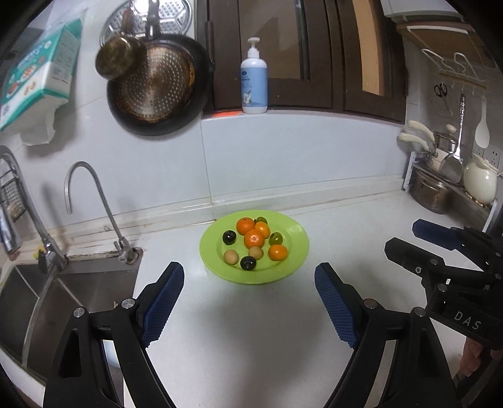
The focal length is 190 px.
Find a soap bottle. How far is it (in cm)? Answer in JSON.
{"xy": [254, 68], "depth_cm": 32.7}
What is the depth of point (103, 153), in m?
0.337
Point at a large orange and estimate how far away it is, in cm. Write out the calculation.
Pixel: (254, 238)
Edge pixels: (244, 239), (264, 237)
Apparent size = √((264 - 244)² + (239 - 237)²) = 20 px
Real size ≈ 3.9 cm
Depth = focal length × real size / apparent size = 190 × 3.9 / 20 = 37.0 cm
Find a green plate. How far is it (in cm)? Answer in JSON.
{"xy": [268, 271], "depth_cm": 32.7}
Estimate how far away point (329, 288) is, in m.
0.091
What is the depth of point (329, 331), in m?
0.227
